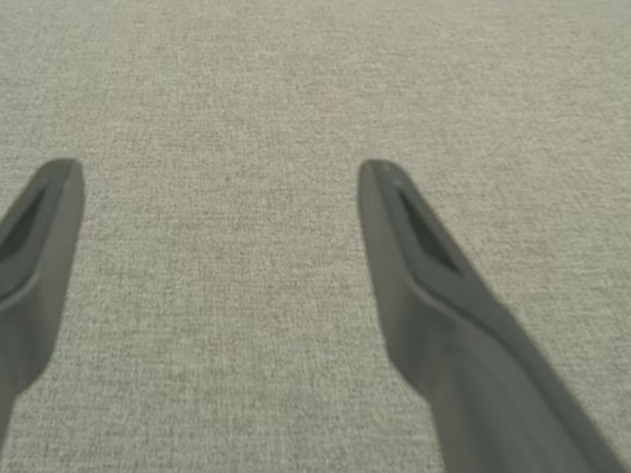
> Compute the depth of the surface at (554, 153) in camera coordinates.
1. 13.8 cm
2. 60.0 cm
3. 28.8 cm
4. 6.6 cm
3
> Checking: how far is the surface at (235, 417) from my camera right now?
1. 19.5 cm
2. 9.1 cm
1
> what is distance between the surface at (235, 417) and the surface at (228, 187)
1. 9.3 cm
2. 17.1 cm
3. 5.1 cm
1
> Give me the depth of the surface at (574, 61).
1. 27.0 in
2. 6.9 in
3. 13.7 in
3
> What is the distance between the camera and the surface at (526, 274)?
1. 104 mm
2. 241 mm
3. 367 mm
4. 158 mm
2
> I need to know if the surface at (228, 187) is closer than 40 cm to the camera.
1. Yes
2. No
1
